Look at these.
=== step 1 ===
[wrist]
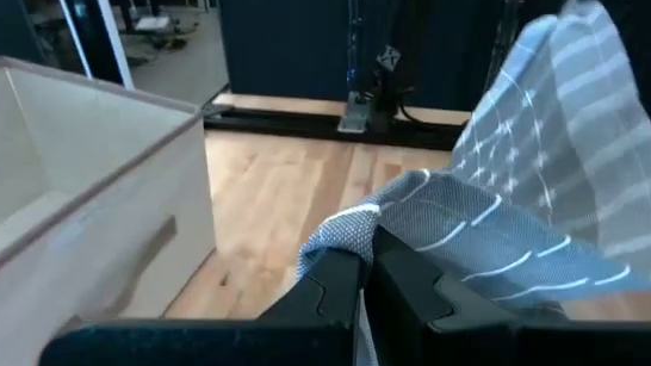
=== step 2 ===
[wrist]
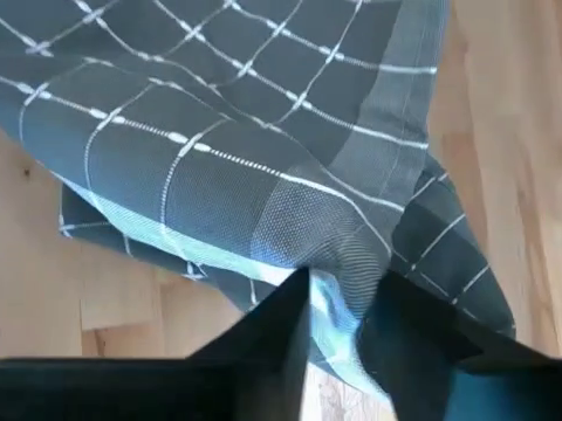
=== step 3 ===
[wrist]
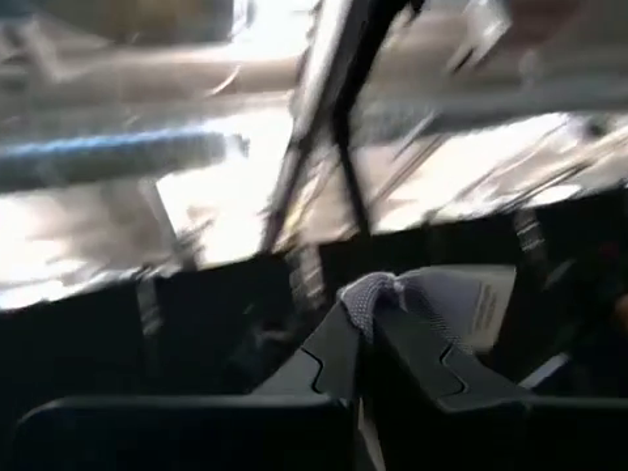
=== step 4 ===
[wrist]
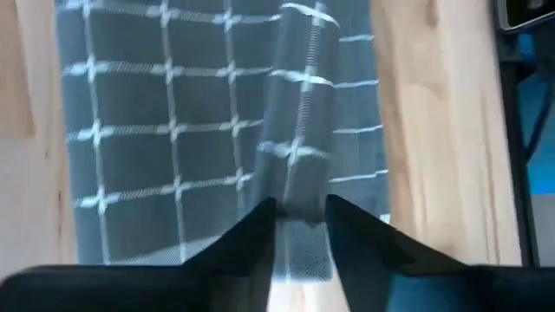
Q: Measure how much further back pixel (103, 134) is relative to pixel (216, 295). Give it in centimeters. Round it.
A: Pixel (103, 134) is 9cm farther back.
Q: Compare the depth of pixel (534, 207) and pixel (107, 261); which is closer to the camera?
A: Pixel (107, 261) is closest.
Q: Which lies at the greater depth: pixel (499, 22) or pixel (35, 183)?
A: pixel (499, 22)
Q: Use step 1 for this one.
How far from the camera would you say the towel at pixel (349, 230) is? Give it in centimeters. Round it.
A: Depth: 9cm.
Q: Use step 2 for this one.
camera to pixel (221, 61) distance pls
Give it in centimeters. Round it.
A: 22cm.
